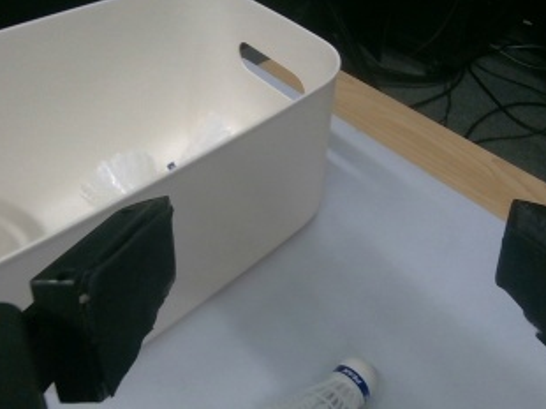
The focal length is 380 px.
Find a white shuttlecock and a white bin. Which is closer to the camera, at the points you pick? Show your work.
White shuttlecock: pixel (127, 171), depth ≈ 35.0 cm
White bin: pixel (90, 83), depth ≈ 30.6 cm
Depths: 30.6 < 35.0
Closer: white bin
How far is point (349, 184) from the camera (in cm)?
36.4
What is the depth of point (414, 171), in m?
0.375
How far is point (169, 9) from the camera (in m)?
0.311
